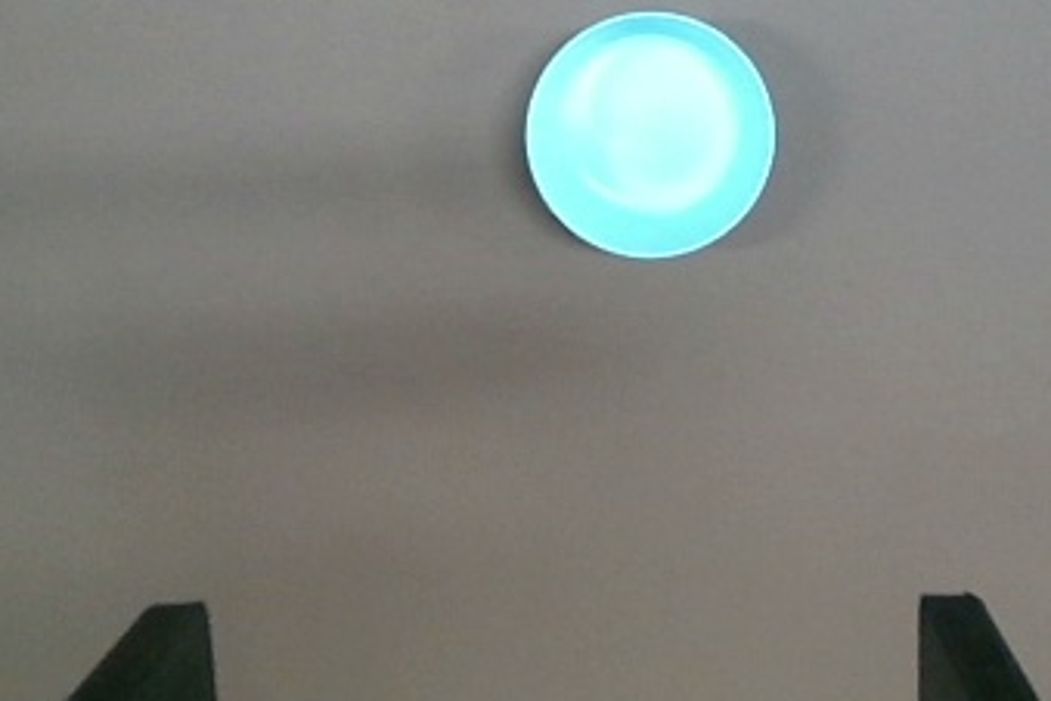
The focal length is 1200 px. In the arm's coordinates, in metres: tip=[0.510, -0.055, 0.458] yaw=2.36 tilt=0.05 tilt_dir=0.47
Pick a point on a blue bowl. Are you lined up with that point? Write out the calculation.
Blue bowl: pixel (649, 107)
Going straight down, the gripper lands at: (629, 158)
Gap right in the image ≈ 0.011 m
Gap up in the image ≈ 0.025 m
Image right, in the arm's axes = (cos(yaw), sin(yaw)) = (cos(2.36), sin(2.36)) = (-0.710, 0.704)
Image up, in the arm's axes = (-sin(yaw), cos(yaw)) = (-0.704, -0.710)
Move = gap right × image right + gap up × image up = 0.011 × (-0.710, 0.704) + 0.025 × (-0.704, -0.710) = (-0.025, -0.010) m
New position = tip + move = (0.510, -0.055) + (-0.025, -0.010) = (0.485, -0.065) m
Distance to move = √((-0.025)² + (-0.010)²) = 0.027 m
Lined up (within 0.02 m)? 0.027 ≥ 0.02, so no
